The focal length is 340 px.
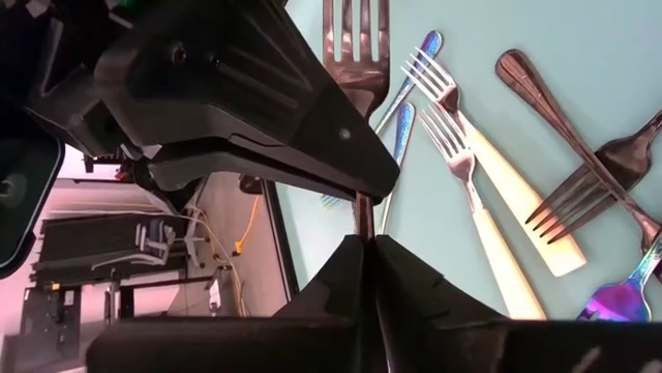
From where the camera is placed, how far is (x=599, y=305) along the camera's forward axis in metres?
0.18

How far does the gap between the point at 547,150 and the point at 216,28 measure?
0.20 metres

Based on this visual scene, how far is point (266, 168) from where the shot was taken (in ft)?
0.36

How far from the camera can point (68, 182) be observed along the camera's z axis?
3.75 meters

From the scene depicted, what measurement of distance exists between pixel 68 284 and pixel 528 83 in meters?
3.31

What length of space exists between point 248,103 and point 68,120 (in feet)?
0.17

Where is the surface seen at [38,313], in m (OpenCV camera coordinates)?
(-2.099, 0.877, 2.358)

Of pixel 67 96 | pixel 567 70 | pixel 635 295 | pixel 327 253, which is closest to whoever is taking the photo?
pixel 67 96

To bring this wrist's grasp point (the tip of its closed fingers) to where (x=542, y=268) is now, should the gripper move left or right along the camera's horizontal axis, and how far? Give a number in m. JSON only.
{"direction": "right", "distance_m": 0.119}

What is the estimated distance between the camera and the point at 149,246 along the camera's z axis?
11.626ft

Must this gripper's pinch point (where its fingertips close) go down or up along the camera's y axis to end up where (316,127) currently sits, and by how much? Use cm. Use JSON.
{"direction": "up", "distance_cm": 3.6}

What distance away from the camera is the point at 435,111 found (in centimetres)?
27.5

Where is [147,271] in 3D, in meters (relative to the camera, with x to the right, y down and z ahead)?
(-1.902, 0.835, 3.389)

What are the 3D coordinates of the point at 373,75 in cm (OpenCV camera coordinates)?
(1.2, -3.3, 9.8)

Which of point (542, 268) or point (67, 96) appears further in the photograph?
point (542, 268)

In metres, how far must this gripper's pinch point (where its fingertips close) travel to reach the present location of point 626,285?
0.16

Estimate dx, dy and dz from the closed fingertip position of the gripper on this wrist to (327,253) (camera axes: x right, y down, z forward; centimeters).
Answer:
(-1.8, 5.6, 29.0)

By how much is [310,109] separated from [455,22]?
0.751 feet

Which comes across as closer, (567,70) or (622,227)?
(622,227)

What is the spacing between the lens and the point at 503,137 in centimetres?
23.0

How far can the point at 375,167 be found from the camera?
0.10 meters

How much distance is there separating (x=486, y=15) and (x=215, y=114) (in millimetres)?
235

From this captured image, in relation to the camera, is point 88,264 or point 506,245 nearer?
point 506,245

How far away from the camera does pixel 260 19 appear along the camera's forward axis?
0.09 metres

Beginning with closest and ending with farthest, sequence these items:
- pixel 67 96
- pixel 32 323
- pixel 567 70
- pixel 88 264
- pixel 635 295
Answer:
pixel 67 96
pixel 635 295
pixel 567 70
pixel 32 323
pixel 88 264

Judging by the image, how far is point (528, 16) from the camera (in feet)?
0.72

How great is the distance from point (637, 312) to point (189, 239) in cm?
410.7
